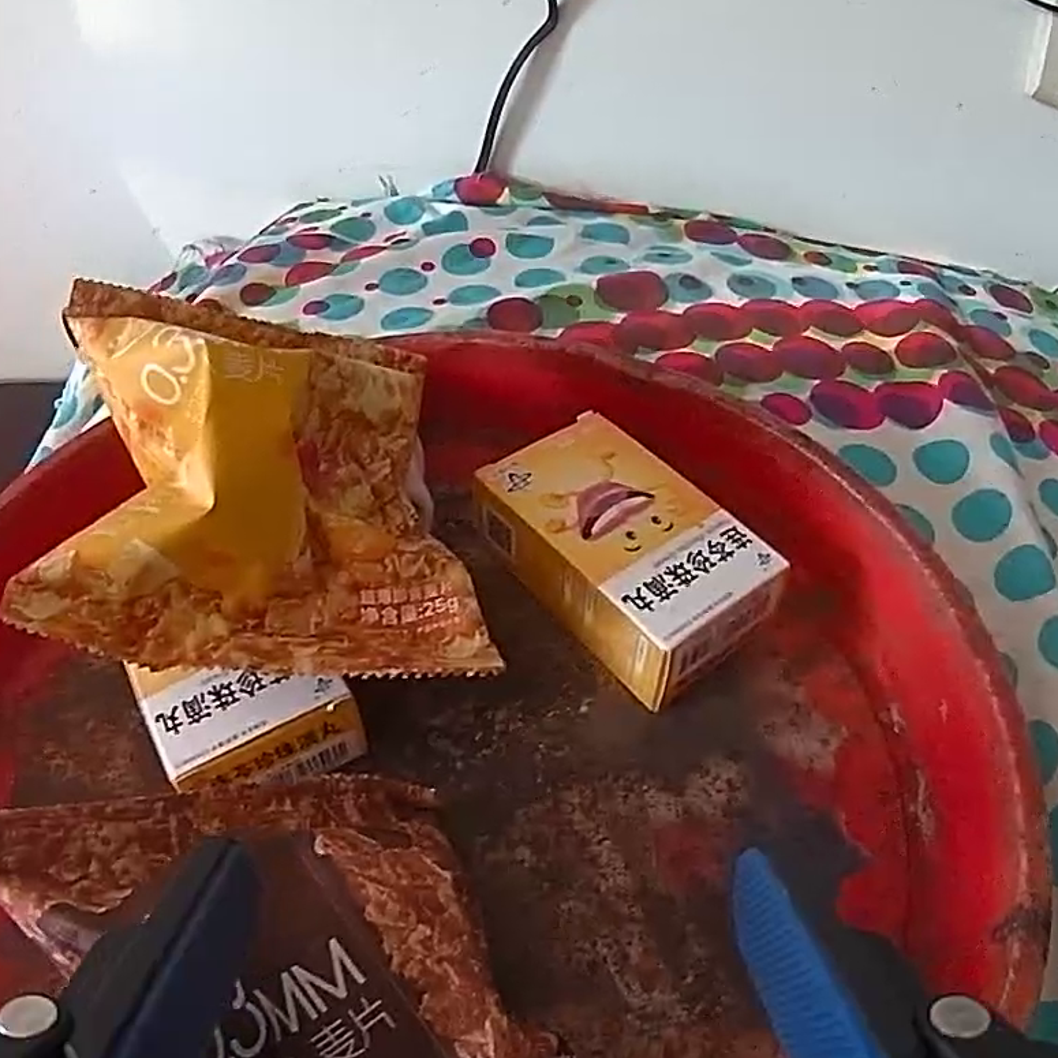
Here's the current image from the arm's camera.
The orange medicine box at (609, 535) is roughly 0.057 meters across.
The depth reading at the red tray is 0.228 meters.
